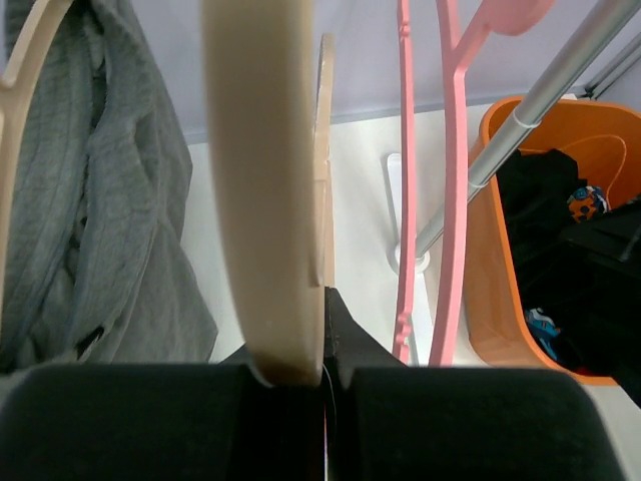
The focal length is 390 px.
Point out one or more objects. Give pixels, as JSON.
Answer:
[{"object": "beige hanger", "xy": [265, 180]}]

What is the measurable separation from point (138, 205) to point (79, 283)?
0.196ft

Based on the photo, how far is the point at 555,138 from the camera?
59.7cm

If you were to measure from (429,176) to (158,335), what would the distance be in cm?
49.6

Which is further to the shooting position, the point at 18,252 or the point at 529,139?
the point at 529,139

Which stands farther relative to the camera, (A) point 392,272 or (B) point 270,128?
(A) point 392,272

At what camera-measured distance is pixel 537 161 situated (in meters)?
0.594

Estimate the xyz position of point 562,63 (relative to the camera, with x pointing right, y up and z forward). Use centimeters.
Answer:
(15.0, 11.3, 24.1)

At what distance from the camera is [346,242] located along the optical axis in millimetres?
613

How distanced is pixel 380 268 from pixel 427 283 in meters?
0.075

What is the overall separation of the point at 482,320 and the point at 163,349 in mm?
382

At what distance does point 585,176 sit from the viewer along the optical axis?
25.03 inches

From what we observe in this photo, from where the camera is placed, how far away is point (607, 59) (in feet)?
2.486

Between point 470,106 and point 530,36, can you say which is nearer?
point 530,36

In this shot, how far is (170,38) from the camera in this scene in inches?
19.11

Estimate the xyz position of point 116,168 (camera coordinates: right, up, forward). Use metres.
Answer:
(-0.136, 0.050, 0.257)

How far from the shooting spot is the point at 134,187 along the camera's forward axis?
0.255m

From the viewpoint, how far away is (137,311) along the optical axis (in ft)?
1.108
